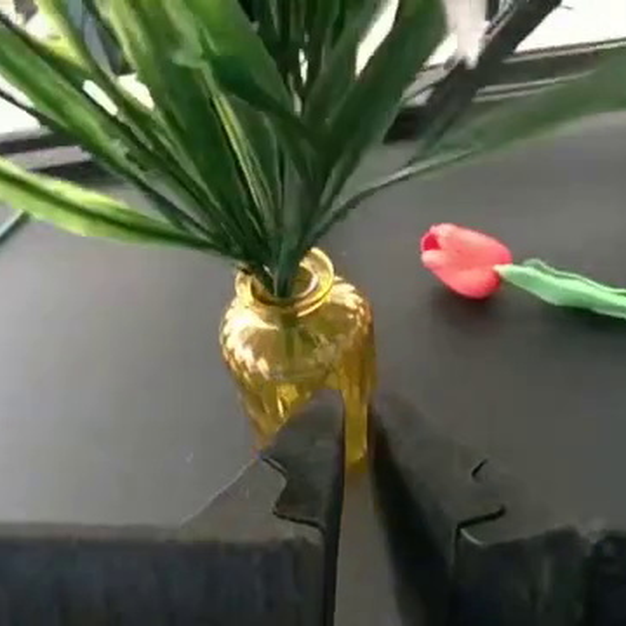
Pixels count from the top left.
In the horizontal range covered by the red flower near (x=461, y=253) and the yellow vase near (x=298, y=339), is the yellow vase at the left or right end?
left
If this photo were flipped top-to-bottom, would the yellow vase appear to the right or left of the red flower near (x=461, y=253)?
left
